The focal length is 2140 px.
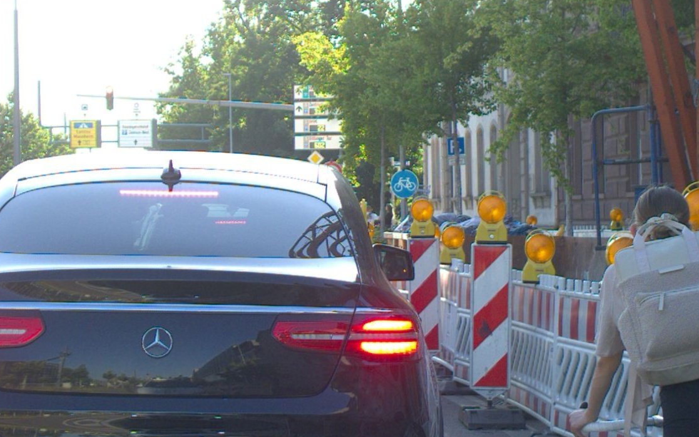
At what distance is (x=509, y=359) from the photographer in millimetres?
15421

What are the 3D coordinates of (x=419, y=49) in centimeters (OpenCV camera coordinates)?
(142, -341, 4360)

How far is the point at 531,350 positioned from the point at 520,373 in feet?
0.79

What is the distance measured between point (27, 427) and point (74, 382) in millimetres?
220

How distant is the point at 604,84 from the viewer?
101 feet

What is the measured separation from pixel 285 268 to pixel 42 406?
3.09 feet

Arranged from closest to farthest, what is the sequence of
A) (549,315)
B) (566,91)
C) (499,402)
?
(549,315) → (499,402) → (566,91)

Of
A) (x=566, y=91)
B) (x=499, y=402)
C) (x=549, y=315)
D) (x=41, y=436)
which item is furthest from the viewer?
(x=566, y=91)

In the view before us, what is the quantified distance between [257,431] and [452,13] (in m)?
36.2

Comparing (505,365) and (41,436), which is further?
(505,365)

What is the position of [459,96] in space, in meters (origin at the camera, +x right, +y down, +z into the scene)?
(2.21, -2.43, 43.15)

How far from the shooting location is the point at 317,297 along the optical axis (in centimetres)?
708

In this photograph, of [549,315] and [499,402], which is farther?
[499,402]

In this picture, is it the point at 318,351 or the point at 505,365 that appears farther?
the point at 505,365

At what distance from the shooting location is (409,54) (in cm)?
4394

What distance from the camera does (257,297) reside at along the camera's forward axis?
703 cm

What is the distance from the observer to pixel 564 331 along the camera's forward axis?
15143mm

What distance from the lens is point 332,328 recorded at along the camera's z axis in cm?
710

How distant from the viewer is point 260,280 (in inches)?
279

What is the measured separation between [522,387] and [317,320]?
8.54 meters

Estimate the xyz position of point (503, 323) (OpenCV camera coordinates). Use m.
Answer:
(1.10, 0.75, 15.38)

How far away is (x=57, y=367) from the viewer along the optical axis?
6958mm

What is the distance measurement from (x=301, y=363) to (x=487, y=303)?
1060cm
